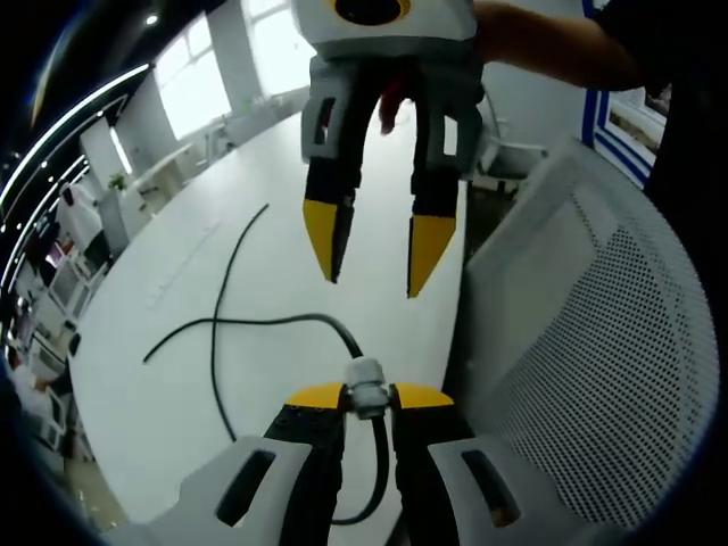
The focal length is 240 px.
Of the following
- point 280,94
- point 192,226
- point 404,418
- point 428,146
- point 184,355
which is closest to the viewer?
point 404,418

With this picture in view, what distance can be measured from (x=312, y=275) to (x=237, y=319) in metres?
0.138

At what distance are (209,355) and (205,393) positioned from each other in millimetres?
60

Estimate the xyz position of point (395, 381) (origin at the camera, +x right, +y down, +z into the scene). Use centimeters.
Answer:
(2.6, 11.4, 24.7)

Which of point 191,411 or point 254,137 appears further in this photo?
point 254,137

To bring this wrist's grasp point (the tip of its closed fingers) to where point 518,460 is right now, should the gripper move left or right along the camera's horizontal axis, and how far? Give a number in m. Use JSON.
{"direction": "right", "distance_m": 0.037}

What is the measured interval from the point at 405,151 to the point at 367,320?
1.874ft

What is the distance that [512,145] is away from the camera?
93.3cm

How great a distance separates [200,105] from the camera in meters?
1.958

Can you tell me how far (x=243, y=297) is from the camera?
13.82 inches

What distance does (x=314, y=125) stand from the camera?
0.349ft

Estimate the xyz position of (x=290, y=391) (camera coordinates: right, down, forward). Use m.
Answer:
(-0.094, 0.133, 0.248)

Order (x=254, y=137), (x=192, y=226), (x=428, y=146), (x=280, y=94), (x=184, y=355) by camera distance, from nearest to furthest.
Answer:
(x=428, y=146) < (x=184, y=355) < (x=192, y=226) < (x=254, y=137) < (x=280, y=94)

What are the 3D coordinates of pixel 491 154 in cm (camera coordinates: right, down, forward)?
(63.6, -65.1, 103.4)

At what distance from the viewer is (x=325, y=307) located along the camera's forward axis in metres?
0.322

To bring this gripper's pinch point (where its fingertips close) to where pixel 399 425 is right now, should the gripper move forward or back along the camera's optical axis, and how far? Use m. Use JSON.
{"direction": "back", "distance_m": 0.044}

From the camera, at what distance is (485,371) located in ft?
0.745

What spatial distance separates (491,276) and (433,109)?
0.759 feet

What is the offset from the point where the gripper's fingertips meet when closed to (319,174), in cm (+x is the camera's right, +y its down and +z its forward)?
(-3.1, -11.2, 0.0)

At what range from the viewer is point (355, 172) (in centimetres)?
11.7

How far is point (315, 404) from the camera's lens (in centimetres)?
8.3

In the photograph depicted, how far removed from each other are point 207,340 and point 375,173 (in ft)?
1.715

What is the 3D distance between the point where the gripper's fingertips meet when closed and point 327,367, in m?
0.166

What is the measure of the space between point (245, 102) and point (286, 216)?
2724 millimetres

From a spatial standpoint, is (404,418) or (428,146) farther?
(428,146)

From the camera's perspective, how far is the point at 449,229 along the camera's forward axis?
10.7cm

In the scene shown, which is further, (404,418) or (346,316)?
(346,316)
